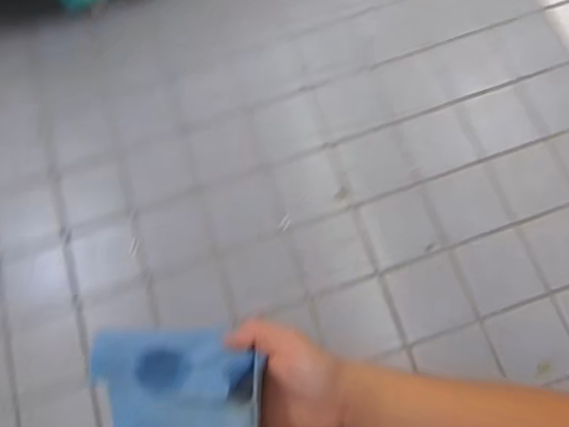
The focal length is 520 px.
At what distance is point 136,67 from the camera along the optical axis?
5.629 ft

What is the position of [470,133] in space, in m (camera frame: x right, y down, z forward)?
(0.590, -0.254, 1.601)

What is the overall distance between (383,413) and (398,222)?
1.153 m

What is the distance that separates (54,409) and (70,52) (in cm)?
109.4

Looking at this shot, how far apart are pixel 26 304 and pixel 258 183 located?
0.733 metres

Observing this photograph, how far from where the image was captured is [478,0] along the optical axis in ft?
5.597

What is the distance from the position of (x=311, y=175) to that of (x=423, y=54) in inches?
22.94

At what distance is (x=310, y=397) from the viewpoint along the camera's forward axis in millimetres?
418

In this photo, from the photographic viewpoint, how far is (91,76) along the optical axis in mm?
1732

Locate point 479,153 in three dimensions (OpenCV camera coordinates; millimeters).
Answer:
(604, -186, 1572)

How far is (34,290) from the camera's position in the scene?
1.541 m

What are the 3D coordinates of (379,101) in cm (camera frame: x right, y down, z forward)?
(31.6, -37.0, 168.7)

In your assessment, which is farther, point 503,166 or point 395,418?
point 503,166

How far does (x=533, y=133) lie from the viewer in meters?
1.583

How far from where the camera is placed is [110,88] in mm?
1714

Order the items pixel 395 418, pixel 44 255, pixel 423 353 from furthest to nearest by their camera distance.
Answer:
pixel 44 255 > pixel 423 353 > pixel 395 418

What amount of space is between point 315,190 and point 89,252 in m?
0.684

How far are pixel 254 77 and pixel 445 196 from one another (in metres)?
0.717

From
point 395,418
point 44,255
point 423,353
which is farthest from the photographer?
point 44,255

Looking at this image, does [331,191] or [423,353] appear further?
[331,191]

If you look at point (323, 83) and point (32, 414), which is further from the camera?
point (323, 83)

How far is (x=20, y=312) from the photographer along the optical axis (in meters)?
1.529

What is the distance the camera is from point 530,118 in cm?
160.2
